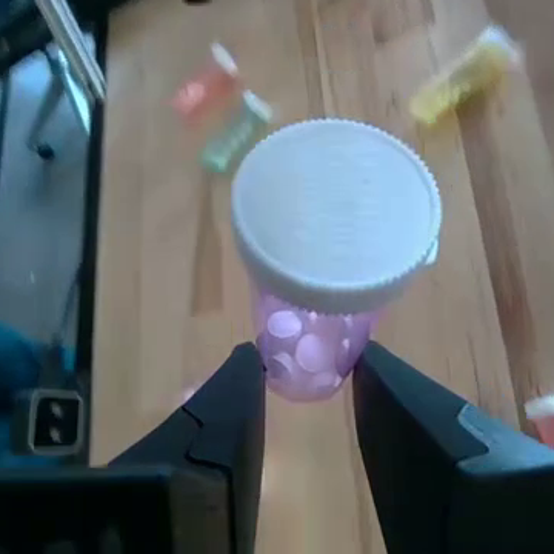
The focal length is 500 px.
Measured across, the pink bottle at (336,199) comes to 0.025 meters.
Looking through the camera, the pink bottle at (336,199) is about 0.067 meters away.
